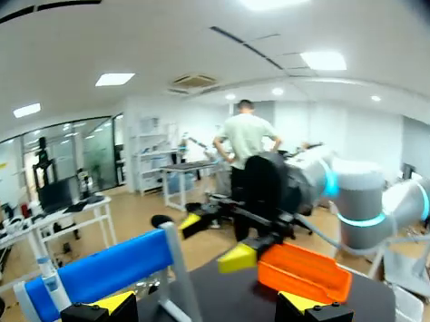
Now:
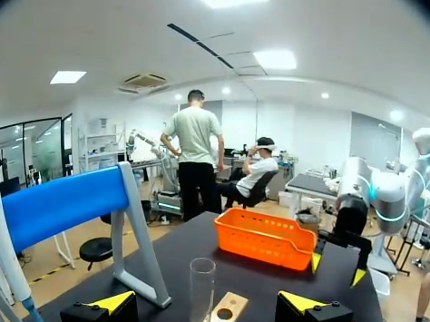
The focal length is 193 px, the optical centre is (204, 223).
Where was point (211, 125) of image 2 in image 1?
[263, 131]
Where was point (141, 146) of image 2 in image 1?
[193, 148]
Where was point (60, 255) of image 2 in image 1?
hidden
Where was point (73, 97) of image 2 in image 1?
[122, 97]
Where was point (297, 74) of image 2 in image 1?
[347, 76]
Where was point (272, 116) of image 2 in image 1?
[325, 118]
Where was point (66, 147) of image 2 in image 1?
[118, 143]
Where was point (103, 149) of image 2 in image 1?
[156, 148]
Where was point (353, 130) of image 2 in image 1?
[405, 134]
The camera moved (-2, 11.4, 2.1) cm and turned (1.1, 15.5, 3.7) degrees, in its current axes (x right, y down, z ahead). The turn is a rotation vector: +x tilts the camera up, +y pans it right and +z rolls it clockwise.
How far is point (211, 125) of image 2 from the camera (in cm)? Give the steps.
Same point in image 1: (263, 131)
Lens distortion: too large to triangulate
Depth by eye ≈ 172.7 cm
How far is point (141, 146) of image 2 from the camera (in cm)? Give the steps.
Same point in image 1: (193, 148)
Lens distortion: too large to triangulate
Depth by eye ≈ 493.2 cm
